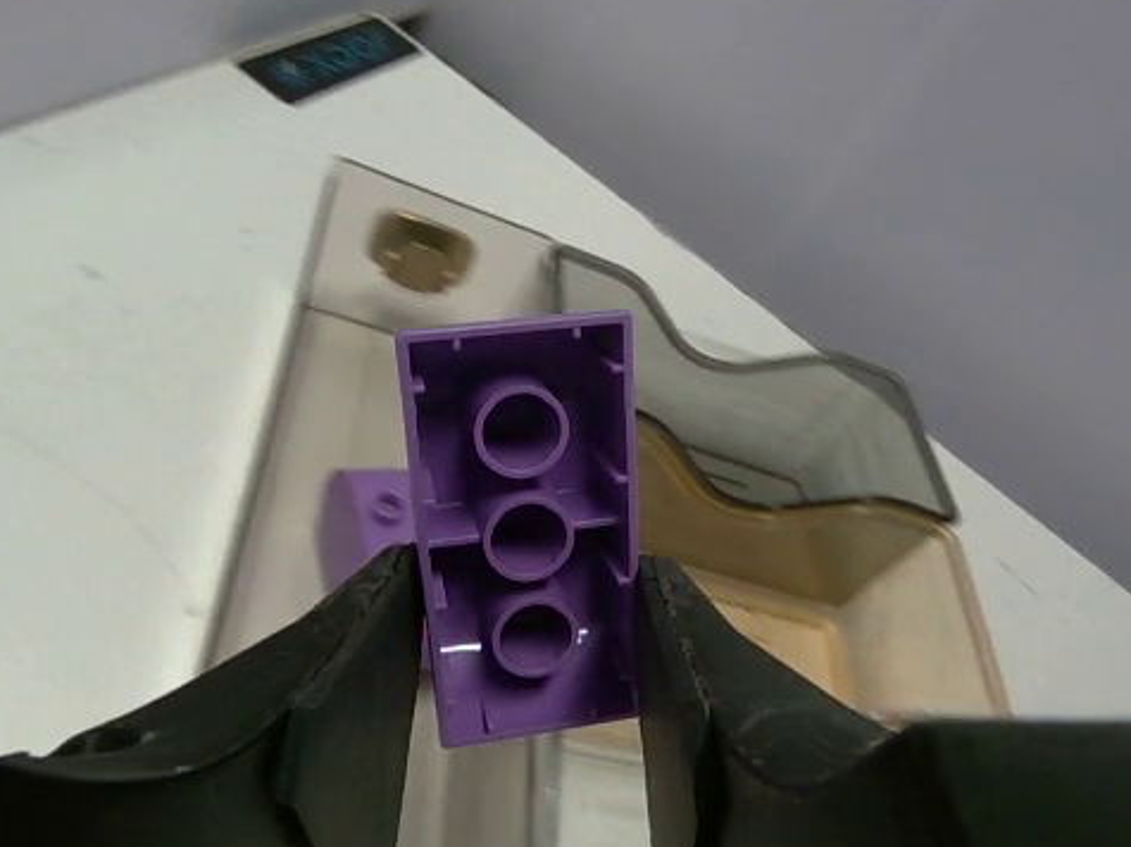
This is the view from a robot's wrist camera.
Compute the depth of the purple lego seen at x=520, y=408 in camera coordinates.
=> ~137 millimetres
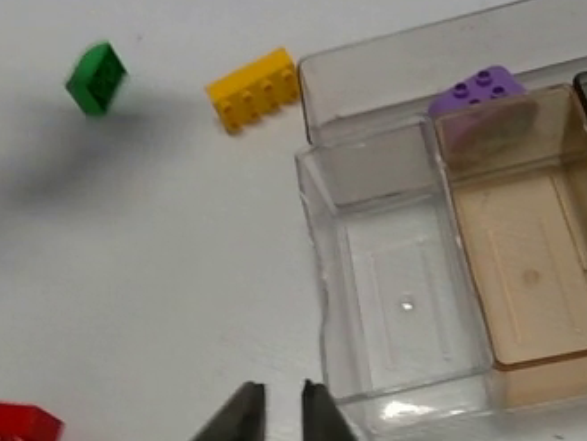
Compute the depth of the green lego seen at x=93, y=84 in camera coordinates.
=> ~537 millimetres
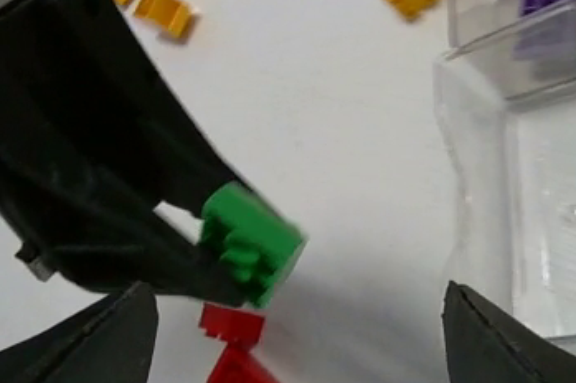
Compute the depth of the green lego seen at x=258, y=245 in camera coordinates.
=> ~210 millimetres
